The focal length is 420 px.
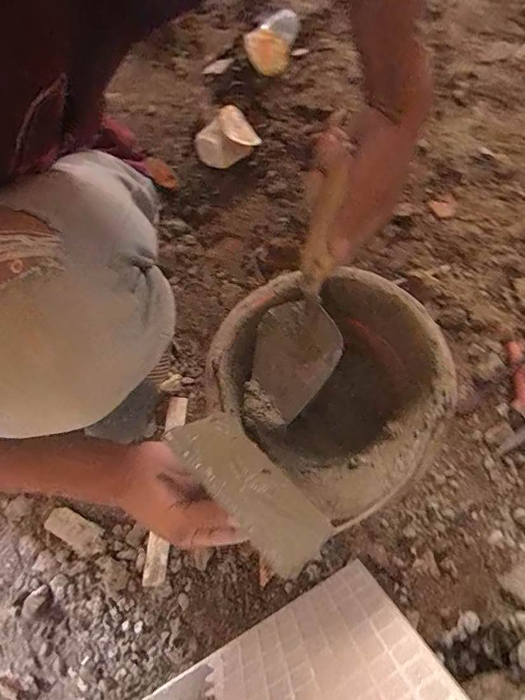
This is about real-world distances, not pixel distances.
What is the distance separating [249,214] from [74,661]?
25.67 inches

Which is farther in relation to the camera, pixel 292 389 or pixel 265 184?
pixel 265 184

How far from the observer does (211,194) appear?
69.3cm

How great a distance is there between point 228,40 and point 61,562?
0.896m

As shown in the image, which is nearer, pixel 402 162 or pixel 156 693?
pixel 402 162

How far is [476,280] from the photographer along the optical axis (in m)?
0.627

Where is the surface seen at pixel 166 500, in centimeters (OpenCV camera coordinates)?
(-7.5, 11.7, 32.9)

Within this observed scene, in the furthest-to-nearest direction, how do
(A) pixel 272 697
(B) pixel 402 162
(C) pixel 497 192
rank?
(C) pixel 497 192 → (A) pixel 272 697 → (B) pixel 402 162

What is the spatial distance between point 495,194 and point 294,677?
27.96 inches

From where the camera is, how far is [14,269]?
173 millimetres

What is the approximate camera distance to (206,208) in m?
0.686

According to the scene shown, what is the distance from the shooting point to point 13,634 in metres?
0.524

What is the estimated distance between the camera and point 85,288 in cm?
19.9

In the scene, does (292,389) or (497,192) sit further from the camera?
(497,192)

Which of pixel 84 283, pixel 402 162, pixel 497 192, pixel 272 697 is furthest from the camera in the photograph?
pixel 497 192

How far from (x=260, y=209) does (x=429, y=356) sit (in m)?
0.376

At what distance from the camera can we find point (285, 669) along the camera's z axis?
435mm

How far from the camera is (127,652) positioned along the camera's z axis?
0.515 m

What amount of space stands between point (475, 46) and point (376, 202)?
2.133 feet

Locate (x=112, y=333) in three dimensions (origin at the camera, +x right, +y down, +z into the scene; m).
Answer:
(-0.075, -0.008, 0.212)

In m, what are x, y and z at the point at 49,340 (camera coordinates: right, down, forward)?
(-0.092, -0.004, 0.183)

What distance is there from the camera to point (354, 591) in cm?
49.1

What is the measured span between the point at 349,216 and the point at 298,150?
39.7 centimetres
